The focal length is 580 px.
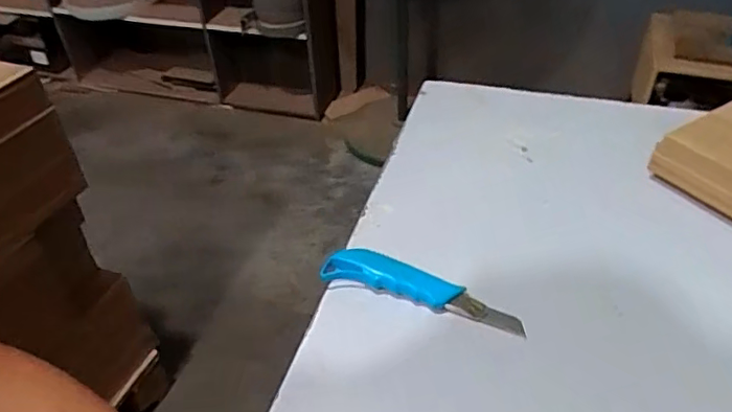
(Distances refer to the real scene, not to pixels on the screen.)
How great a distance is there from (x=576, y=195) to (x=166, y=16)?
2017mm

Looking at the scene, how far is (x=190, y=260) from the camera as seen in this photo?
191.6 cm

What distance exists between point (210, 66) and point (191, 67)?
9.1 centimetres

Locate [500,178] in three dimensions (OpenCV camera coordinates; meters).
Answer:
(0.151, -0.031, 0.656)

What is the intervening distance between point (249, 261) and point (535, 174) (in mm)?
1402

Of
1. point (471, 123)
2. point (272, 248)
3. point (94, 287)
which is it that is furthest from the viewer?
point (272, 248)

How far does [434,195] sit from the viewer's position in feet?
2.090

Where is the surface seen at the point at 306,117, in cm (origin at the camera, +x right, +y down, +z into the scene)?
(-24.3, -36.3, 240.0)

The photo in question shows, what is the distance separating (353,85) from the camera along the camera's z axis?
2.525 m

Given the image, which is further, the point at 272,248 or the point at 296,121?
the point at 296,121

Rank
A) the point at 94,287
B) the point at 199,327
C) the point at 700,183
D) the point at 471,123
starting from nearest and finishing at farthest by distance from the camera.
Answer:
the point at 700,183 < the point at 471,123 < the point at 94,287 < the point at 199,327

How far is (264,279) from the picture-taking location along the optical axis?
6.076 feet

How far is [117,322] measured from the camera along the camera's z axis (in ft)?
4.055

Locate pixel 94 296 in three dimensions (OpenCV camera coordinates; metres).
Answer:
(-0.558, 0.186, 1.202)

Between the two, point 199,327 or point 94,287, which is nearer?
point 94,287

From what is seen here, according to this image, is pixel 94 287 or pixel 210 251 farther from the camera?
pixel 210 251

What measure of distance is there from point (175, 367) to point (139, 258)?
1.912ft

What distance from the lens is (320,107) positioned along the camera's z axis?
235.7 centimetres

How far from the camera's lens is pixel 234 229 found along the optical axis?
2046 millimetres

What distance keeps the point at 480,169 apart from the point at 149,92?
2.257m

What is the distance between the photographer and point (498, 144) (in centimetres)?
70.2

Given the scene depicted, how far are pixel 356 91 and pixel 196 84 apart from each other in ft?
2.224

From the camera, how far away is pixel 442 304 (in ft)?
1.718
